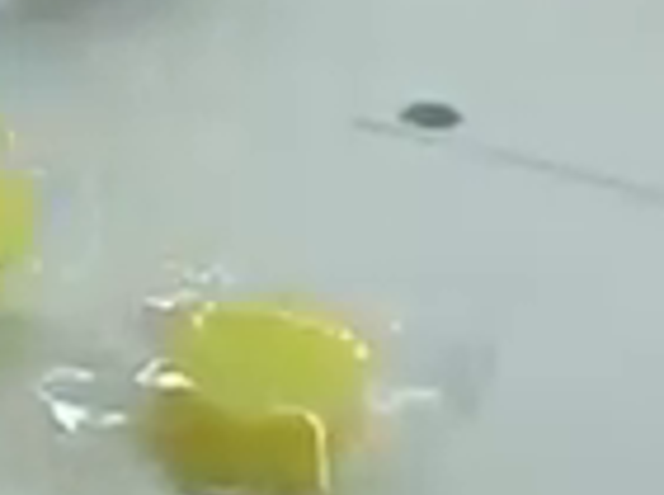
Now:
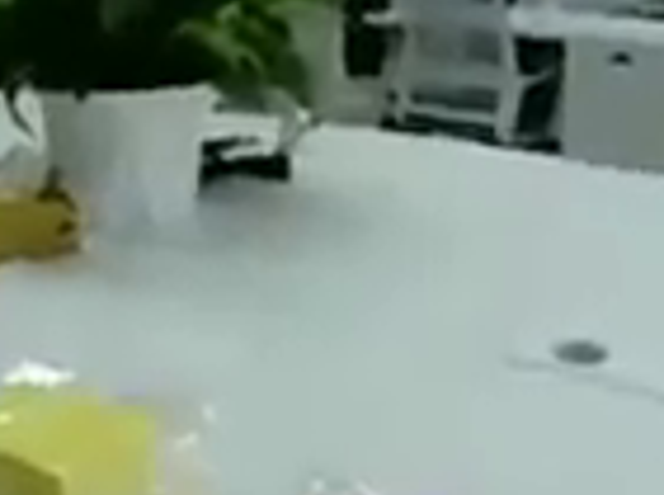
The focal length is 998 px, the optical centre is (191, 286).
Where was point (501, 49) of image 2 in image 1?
out of view
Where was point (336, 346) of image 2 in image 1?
[178, 119]
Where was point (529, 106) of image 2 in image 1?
out of view
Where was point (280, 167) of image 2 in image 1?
out of view
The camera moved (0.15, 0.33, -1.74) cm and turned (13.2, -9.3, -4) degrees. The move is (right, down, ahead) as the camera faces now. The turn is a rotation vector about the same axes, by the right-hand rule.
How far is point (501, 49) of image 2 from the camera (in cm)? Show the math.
Match in image 1: out of view, so can't triangulate
Depth by eye ≈ 324.7 cm
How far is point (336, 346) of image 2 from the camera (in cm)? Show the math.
Match in image 1: (178, 119)
Lens distortion: small
With the camera's turn undone = (178, 119) rotated by (-13.2, 9.3, 4) degrees = (345, 355)
Disparity in x = 345 - 336 = 9 px, too small to triangulate
Depth by eye ≈ 63.8 cm
